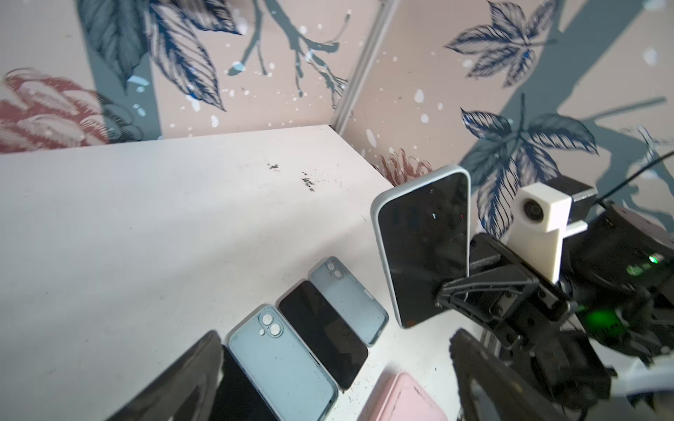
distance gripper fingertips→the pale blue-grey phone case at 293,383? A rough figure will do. 11 inches
